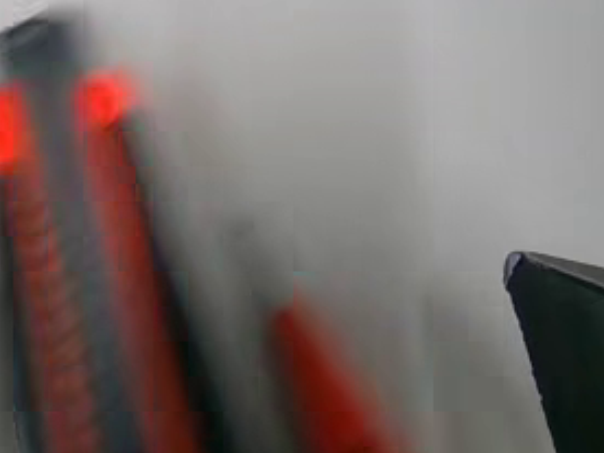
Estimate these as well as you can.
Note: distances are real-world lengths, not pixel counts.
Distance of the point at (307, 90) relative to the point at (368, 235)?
0.032 m.
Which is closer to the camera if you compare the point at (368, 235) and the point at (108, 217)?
The point at (108, 217).
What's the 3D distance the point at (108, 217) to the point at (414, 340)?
0.049 m.
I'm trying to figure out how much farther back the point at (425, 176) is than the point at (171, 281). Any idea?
0.031 m.
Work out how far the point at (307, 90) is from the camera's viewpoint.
0.157 m.
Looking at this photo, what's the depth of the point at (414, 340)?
0.131 m.
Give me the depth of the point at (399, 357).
0.129 m.
